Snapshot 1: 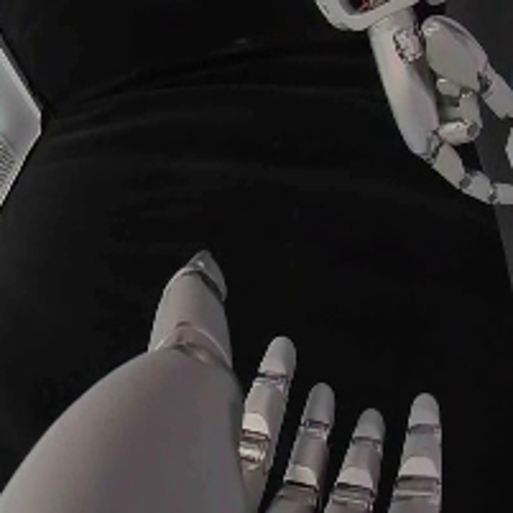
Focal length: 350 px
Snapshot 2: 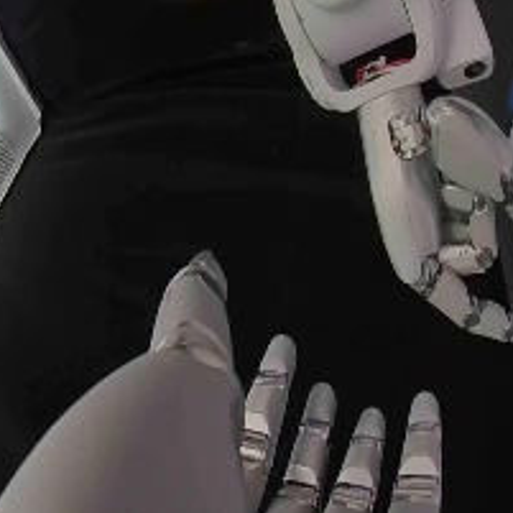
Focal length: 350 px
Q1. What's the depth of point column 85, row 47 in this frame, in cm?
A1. 116.1

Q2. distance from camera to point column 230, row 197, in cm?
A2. 77.9

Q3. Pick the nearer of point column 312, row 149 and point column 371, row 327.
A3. point column 371, row 327

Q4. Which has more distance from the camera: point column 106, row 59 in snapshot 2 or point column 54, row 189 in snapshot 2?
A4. point column 106, row 59 in snapshot 2

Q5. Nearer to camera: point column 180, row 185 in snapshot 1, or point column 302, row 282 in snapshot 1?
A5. point column 302, row 282 in snapshot 1

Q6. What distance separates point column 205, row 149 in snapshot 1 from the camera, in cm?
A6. 87.2

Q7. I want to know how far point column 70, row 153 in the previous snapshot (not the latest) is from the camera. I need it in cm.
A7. 108.4

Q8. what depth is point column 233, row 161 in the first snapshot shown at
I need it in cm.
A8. 82.4

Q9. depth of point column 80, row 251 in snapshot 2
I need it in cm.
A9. 82.7

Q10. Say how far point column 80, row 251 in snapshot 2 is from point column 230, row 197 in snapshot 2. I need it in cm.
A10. 40.9

